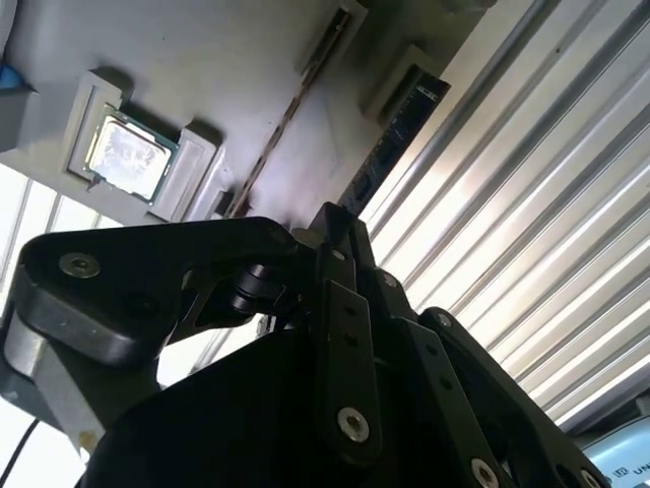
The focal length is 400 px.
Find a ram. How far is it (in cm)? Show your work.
Position in the image: (398, 126)
Endpoints: (354, 213), (431, 75)
Apparent span = sqrt((431 - 354)^2 + (213 - 75)^2) = 158 px
Real span ≈ 5.4 cm
Distance = focal length * real span / apparent span = 400 * 5.4 / 158 = 13.7 cm
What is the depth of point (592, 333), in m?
0.265
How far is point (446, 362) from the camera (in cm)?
8.8
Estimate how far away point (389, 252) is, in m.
0.237
